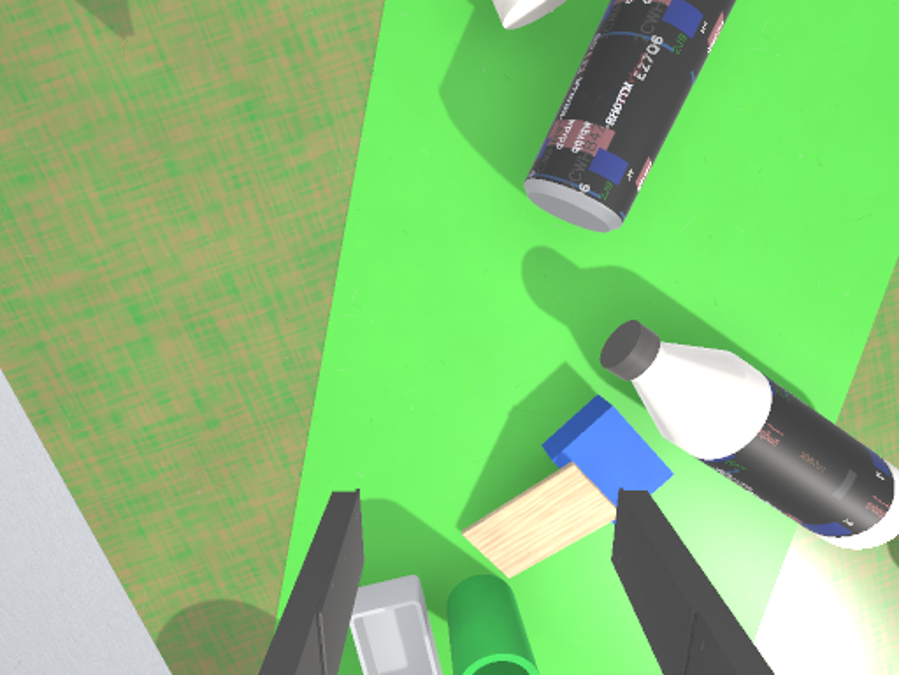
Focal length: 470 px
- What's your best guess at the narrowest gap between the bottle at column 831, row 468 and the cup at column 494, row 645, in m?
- 0.135 m
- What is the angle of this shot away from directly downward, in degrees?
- 12°
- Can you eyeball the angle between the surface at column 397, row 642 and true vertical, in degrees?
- 90°
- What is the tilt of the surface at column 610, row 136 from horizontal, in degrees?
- 12°
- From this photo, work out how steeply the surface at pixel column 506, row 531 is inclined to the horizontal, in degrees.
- 16°
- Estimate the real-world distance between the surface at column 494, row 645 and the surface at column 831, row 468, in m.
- 0.198 m
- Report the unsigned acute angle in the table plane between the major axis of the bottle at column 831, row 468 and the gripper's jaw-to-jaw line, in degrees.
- 33°
